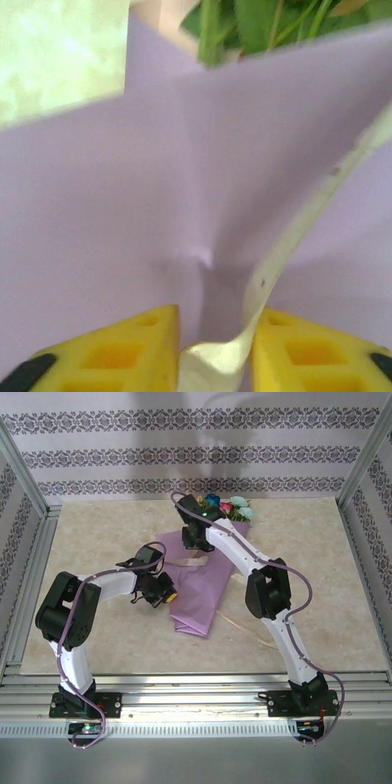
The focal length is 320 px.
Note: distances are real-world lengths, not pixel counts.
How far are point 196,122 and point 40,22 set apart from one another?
110 millimetres

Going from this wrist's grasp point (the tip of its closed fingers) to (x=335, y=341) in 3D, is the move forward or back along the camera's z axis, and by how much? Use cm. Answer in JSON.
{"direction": "back", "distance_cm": 2.6}

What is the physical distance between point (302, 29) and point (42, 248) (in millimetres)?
169

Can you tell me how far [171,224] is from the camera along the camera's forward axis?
0.526ft

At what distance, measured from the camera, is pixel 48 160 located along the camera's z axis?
0.17 metres

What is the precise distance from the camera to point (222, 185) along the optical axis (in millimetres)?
153

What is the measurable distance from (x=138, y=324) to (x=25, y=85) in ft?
0.54

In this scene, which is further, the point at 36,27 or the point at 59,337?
the point at 36,27

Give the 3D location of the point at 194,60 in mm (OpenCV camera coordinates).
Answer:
(-1, -65, 155)

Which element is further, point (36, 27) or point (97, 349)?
point (36, 27)

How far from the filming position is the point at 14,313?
0.541 ft

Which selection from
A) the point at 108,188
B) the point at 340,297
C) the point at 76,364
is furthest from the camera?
the point at 108,188

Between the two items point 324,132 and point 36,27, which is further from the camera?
point 36,27

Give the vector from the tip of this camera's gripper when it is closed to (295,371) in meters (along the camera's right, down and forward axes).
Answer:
(0.013, -0.004, -0.035)

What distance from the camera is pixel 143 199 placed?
0.16 metres

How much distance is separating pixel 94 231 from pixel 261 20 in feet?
0.42

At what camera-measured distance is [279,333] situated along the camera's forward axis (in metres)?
0.07

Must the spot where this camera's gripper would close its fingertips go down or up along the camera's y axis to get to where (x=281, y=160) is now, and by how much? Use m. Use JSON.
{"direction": "up", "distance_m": 0.053}

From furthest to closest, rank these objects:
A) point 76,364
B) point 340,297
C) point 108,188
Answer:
point 108,188, point 340,297, point 76,364

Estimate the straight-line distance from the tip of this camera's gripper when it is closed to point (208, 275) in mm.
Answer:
62

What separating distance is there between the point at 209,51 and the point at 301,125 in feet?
0.18

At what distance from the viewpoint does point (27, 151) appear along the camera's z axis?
176mm

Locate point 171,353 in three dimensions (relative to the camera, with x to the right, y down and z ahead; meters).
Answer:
(-0.006, 0.040, 0.081)

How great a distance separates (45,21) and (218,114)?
11.5 centimetres

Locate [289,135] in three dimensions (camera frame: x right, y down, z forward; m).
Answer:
(0.043, -0.028, 0.146)

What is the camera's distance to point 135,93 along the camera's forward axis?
165 millimetres

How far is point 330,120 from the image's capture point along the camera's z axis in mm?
143
